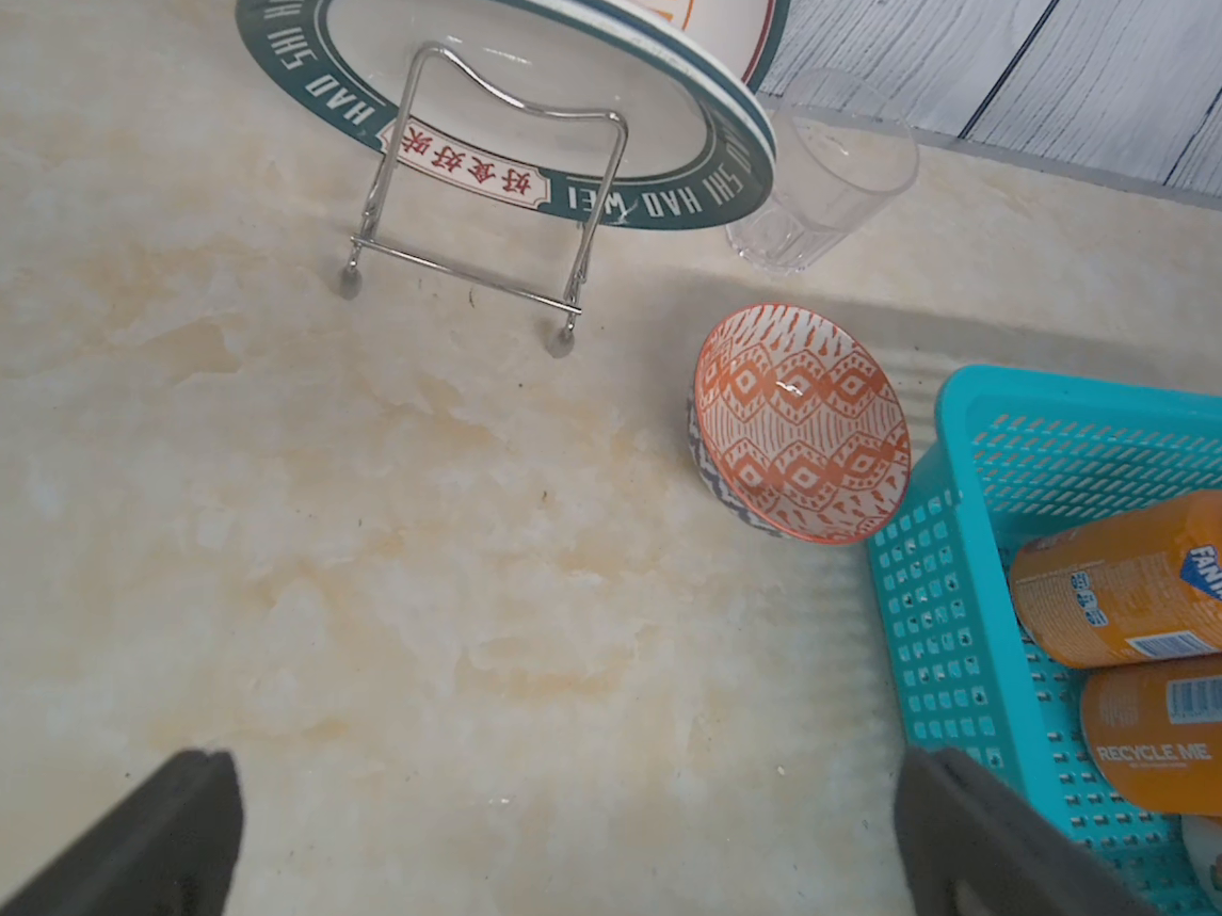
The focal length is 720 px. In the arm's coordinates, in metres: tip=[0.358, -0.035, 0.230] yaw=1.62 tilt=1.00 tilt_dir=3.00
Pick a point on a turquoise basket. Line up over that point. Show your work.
Turquoise basket: pixel (1051, 451)
Going straight down, the gripper lands at: (382, 775)
Gap right in the picture ≈ 0.306 m
Gap up in the picture ≈ 0.132 m
Picture right, in the arm's axes = (cos(yaw), sin(yaw)) = (cos(1.62), sin(1.62)) = (-0.049, 0.999)
Picture up, in the arm's axes = (-sin(yaw), cos(yaw)) = (-0.999, -0.049)
Move = gap right × picture right + gap up × picture up = 0.306 × (-0.049, 0.999) + 0.132 × (-0.999, -0.049) = (-0.147, 0.299) m
New position = tip + move = (0.358, -0.035) + (-0.147, 0.299) = (0.211, 0.264) m
Distance to move = √((-0.147)² + 0.299²) = 0.333 m
Lined up to begin with (within 0.02 m)? 0.333 ≥ 0.02, so no
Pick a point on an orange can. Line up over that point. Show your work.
Orange can: pixel (1187, 576)
Going straight down, the gripper lands at: (382, 775)
Gap right in the picture ≈ 0.324 m
Gap up in the picture ≈ 0.070 m
Picture right, in the arm's axes = (cos(yaw), sin(yaw)) = (cos(1.62), sin(1.62)) = (-0.049, 0.999)
Picture up, in the arm's axes = (-sin(yaw), cos(yaw)) = (-0.999, -0.049)
Move = gap right × picture right + gap up × picture up = 0.324 × (-0.049, 0.999) + 0.070 × (-0.999, -0.049) = (-0.086, 0.320) m
New position = tip + move = (0.358, -0.035) + (-0.086, 0.320) = (0.272, 0.285) m
Distance to move = √((-0.086)² + 0.320²) = 0.331 m
Lined up to begin with (within 0.02 m)? 0.331 ≥ 0.02, so no
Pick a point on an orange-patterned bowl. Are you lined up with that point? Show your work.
Orange-patterned bowl: pixel (796, 420)
Going straight down, the gripper lands at: (382, 775)
Gap right in the picture ≈ 0.200 m
Gap up in the picture ≈ 0.156 m
Picture right, in the arm's axes = (cos(yaw), sin(yaw)) = (cos(1.62), sin(1.62)) = (-0.049, 0.999)
Picture up, in the arm's axes = (-sin(yaw), cos(yaw)) = (-0.999, -0.049)
Move = gap right × picture right + gap up × picture up = 0.200 × (-0.049, 0.999) + 0.156 × (-0.999, -0.049) = (-0.166, 0.192) m
New position = tip + move = (0.358, -0.035) + (-0.166, 0.192) = (0.192, 0.157) m
Distance to move = √((-0.166)² + 0.192²) = 0.254 m
Lined up (within 0.02 m)? 0.254 ≥ 0.02, so no
